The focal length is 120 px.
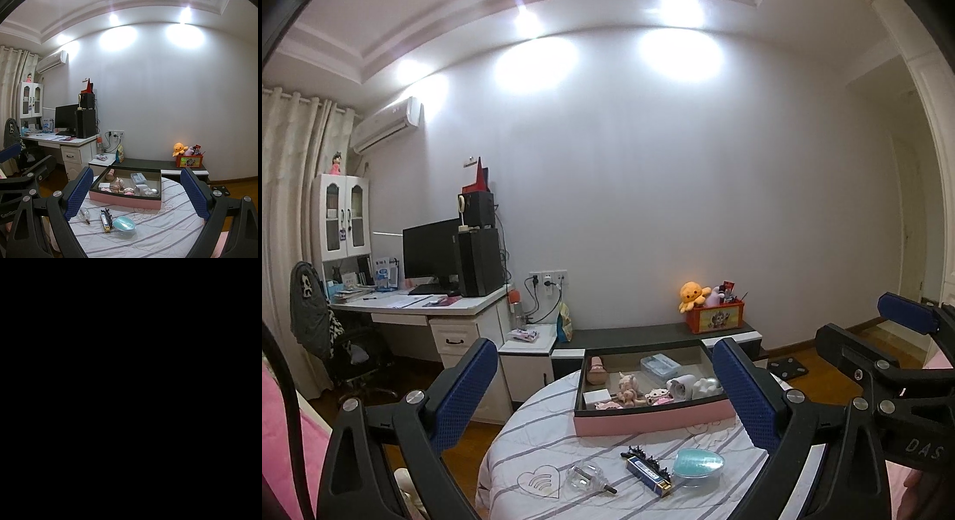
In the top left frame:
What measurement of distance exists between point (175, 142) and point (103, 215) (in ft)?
4.568

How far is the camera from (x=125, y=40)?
152.9cm

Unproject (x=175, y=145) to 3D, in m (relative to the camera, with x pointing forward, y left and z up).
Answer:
(1.401, -0.565, -0.195)

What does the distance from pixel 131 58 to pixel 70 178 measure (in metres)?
1.828

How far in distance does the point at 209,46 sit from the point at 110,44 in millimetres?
1518

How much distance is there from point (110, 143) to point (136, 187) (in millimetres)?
1308

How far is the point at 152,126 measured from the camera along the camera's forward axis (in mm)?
1570

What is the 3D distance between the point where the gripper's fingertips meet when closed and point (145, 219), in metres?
0.315

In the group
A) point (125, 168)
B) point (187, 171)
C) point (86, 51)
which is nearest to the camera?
point (187, 171)

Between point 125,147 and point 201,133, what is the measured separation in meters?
1.049

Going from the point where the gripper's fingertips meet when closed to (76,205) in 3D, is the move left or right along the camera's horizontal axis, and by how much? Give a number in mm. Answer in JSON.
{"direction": "left", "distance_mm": 48}

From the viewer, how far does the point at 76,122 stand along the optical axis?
1455mm

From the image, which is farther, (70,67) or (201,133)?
(70,67)

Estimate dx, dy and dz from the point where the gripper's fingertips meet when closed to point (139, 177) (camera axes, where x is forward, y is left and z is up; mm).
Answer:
(416, -39, -182)

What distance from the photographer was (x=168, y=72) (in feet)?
4.726

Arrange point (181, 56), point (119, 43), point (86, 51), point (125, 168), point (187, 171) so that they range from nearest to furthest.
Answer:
1. point (187, 171)
2. point (125, 168)
3. point (181, 56)
4. point (119, 43)
5. point (86, 51)

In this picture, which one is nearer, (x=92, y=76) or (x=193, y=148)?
(x=193, y=148)

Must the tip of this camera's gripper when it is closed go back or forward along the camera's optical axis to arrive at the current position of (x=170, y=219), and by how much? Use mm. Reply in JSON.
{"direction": "forward", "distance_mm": 175}

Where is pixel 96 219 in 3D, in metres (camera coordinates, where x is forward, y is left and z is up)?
(0.310, 0.113, -0.291)

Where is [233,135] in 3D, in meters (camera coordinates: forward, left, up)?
(1.278, -1.492, -0.061)

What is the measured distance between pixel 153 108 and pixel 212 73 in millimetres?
1017

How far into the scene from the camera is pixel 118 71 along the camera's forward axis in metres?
1.605

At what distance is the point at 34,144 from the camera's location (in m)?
1.497

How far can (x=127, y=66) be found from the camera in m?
1.565

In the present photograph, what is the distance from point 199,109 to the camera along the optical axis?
1.393 meters

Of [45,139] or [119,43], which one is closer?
[45,139]

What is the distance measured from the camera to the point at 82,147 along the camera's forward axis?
52.33 inches
